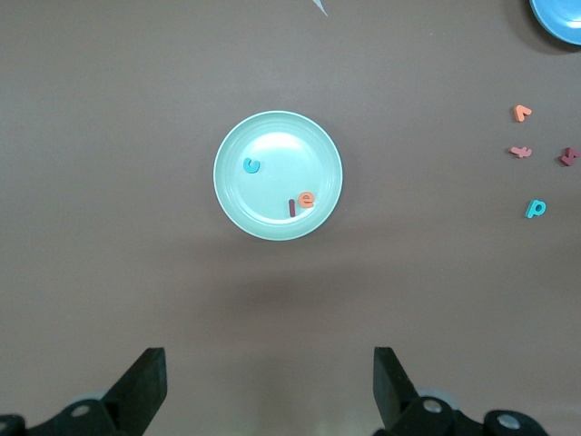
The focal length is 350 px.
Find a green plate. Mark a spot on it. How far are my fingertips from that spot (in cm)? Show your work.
Where the fingertips would meet: pixel (271, 355), depth ≈ 16.4 cm
Green plate: pixel (273, 140), depth ≈ 54.7 cm
Forward = object depth − fingertip depth = 54.7 − 16.4 = 38.3 cm
Right of the fingertips ≈ -2.0 cm
Down from the fingertips ≈ -18.9 cm
Straight-line distance = √(forward² + right² + down²) = √(38.3² + (-2.0)² + (-18.9)²) = 42.8 cm
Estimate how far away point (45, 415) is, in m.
0.64
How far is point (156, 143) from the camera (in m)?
0.55
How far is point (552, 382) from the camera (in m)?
0.64
